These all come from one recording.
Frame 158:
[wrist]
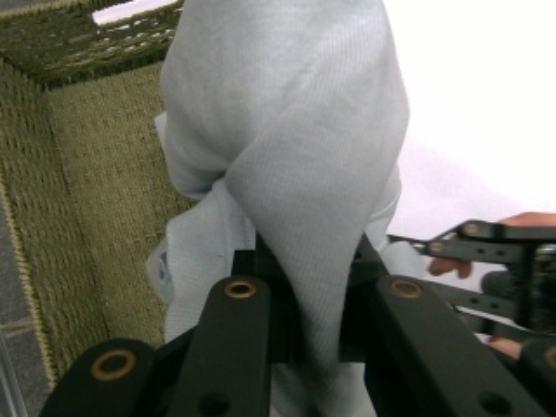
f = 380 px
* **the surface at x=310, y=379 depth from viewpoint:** 3 inches.
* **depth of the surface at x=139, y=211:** 15 inches.
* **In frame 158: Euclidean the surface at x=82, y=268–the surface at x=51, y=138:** 5 inches.
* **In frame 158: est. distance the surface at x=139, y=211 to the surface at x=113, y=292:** 3 inches.
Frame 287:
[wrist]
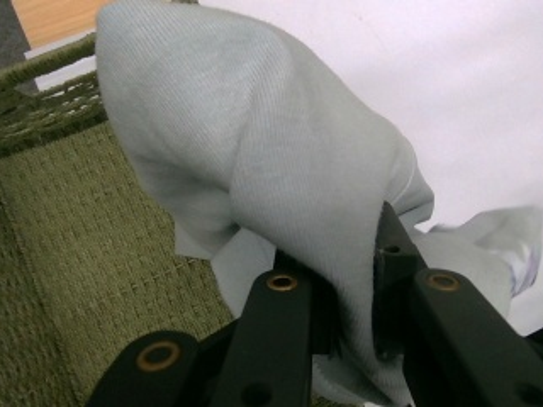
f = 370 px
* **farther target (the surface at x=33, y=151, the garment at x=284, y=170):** The surface at x=33, y=151.
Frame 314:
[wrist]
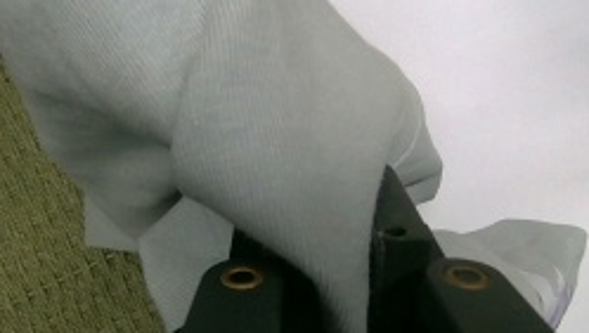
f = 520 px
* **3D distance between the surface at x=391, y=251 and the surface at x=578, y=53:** 17 inches.
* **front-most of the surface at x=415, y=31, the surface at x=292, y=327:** The surface at x=292, y=327.
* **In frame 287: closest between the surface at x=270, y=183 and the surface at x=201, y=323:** The surface at x=270, y=183.
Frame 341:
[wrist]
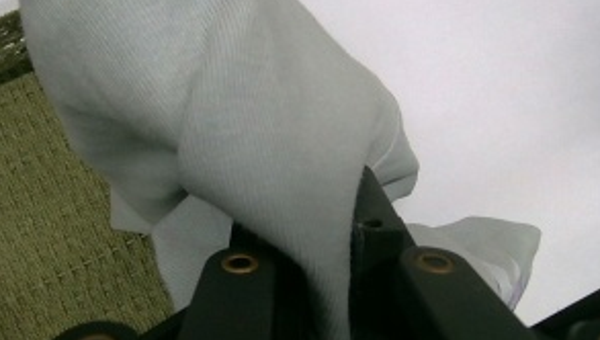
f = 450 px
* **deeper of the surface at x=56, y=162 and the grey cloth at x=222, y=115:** The surface at x=56, y=162.
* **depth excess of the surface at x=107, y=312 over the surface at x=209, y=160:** 11 inches.
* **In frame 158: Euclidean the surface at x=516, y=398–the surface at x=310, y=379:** 2 inches.
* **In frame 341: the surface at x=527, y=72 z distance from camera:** 17 inches.
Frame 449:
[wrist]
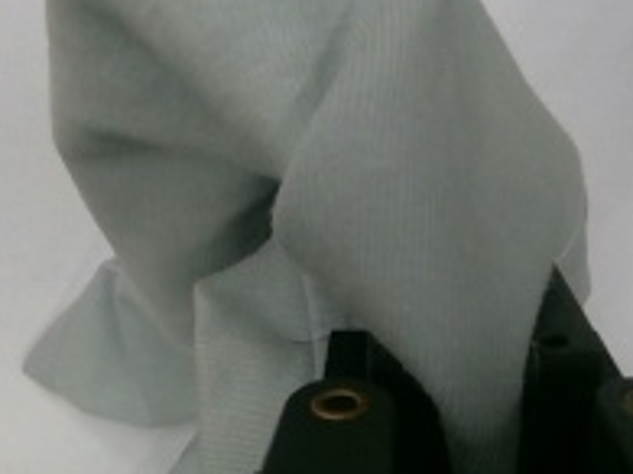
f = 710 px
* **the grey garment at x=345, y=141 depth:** 3 inches.
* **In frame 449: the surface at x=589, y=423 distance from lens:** 3 inches.
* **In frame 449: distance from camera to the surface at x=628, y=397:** 3 inches.
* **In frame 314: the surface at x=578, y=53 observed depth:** 17 inches.
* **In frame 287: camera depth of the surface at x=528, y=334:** 15 inches.
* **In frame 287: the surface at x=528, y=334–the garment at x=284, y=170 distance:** 17 inches.
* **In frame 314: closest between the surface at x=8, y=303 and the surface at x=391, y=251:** The surface at x=391, y=251.
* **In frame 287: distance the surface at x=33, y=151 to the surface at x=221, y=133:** 16 inches.
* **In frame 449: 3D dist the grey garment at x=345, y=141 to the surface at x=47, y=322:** 10 inches.
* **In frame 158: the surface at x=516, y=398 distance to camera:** 2 inches.
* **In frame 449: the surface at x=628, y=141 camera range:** 11 inches.
